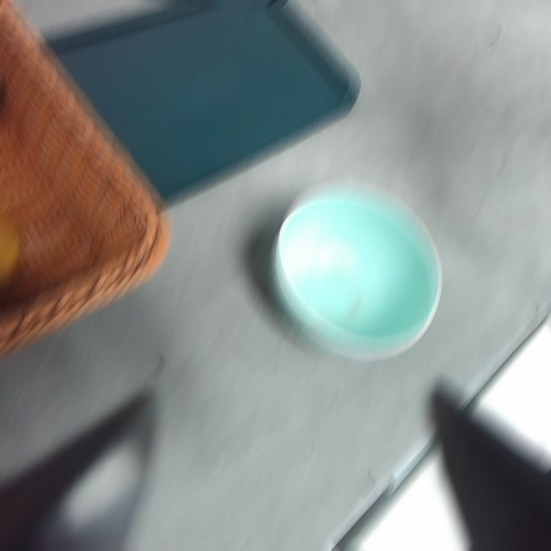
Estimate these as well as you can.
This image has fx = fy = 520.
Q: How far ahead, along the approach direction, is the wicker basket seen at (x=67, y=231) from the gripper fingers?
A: ~22.6 centimeters.
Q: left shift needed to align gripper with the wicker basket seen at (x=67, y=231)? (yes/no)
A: Yes.
